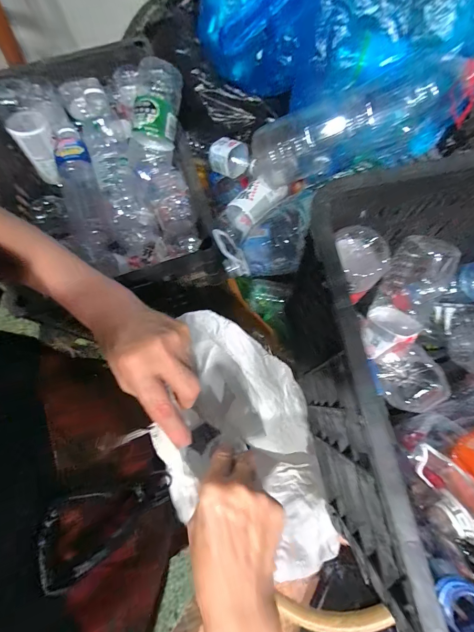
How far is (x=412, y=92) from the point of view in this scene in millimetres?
396

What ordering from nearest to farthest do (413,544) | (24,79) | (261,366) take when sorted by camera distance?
(413,544), (261,366), (24,79)

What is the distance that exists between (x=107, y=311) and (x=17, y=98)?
463 mm

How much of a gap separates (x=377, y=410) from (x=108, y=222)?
50.3cm

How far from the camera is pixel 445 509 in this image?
27.3cm

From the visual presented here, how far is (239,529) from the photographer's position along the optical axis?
0.243 m

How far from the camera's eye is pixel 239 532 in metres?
0.242

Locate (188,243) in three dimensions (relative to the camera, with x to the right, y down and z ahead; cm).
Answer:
(-8.0, -12.3, 50.9)

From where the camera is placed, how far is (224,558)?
0.234m

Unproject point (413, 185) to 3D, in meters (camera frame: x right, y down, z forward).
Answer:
(0.291, -0.213, 0.471)

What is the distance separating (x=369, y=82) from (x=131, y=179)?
1.253 ft

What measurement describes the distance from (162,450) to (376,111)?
0.517 metres

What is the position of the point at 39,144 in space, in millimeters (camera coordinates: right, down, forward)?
(-345, -301, 541)

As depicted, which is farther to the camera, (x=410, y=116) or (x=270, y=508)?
(x=410, y=116)

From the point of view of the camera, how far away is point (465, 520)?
0.261 meters

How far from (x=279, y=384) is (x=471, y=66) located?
45.6 centimetres

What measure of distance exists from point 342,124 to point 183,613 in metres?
1.611

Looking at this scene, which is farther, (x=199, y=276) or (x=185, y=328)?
(x=199, y=276)

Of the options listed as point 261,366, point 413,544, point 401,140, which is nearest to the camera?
point 413,544

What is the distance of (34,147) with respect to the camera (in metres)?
0.544

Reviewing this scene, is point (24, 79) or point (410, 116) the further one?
point (24, 79)

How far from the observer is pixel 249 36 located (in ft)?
1.605

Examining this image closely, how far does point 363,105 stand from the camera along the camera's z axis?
417 mm
